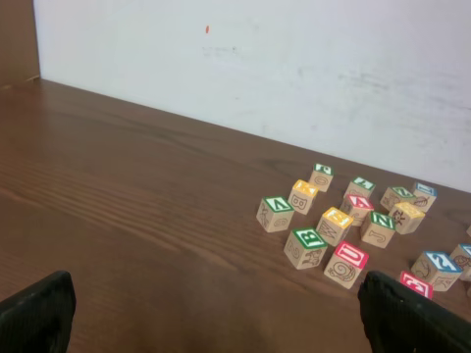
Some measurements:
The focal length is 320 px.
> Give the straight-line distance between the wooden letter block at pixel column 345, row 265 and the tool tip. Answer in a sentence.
The distance from the fingertips to the wooden letter block at pixel column 345, row 265 is 26.5 centimetres.
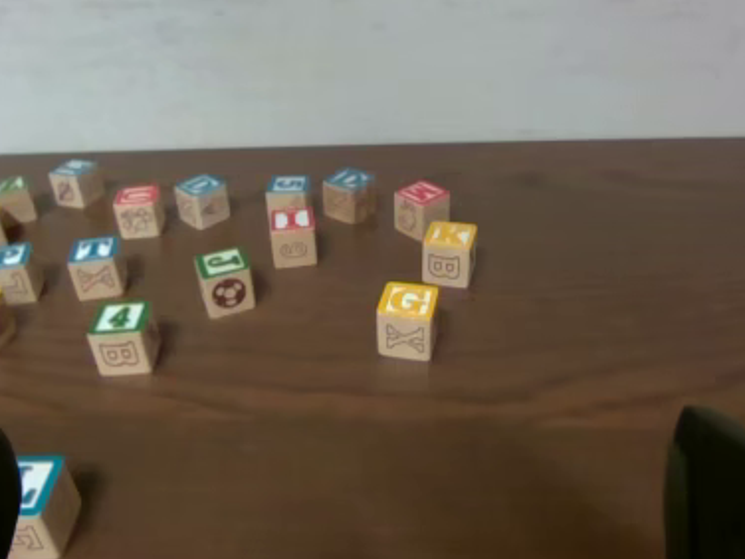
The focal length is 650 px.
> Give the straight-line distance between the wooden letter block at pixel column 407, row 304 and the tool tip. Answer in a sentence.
The distance from the fingertips to the wooden letter block at pixel column 407, row 304 is 25.7 centimetres.
